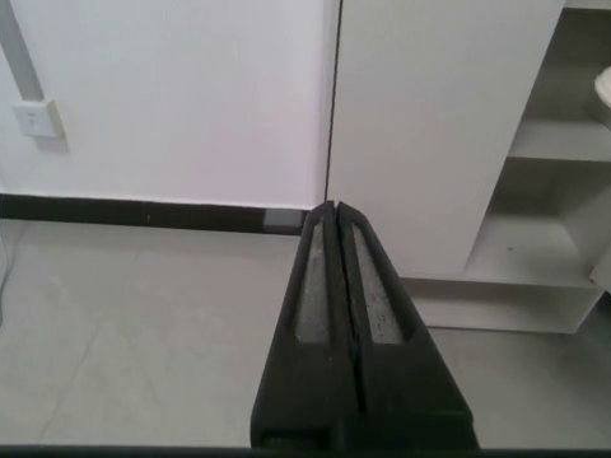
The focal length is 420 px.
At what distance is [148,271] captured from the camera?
85.5 centimetres

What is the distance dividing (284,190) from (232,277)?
0.220m

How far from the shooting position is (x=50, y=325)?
29.67 inches

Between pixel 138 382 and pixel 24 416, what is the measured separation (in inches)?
6.74

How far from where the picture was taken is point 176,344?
736 mm

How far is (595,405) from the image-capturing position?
70.1cm

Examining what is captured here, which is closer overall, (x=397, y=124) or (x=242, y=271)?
(x=397, y=124)

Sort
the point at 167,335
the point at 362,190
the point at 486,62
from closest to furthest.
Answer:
the point at 486,62 < the point at 362,190 < the point at 167,335

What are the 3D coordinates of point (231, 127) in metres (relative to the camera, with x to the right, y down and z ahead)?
(-0.149, -0.201, 0.823)

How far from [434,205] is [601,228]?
315 millimetres

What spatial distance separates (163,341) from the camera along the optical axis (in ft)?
2.425

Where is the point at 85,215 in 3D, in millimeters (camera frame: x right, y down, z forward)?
(-505, -31, 939)

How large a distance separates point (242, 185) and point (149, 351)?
15.13 inches

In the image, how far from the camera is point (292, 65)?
0.750 m

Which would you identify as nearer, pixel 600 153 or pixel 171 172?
pixel 600 153

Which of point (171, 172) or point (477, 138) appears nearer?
point (477, 138)

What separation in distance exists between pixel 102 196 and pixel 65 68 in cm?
27.9

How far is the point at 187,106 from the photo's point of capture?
0.800 m

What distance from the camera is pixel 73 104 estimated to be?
80.3 cm

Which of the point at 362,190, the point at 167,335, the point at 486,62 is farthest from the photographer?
the point at 167,335

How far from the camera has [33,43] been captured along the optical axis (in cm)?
74.1

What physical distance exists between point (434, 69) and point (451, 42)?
33mm

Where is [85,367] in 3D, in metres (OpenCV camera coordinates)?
(-0.377, 0.237, 0.695)
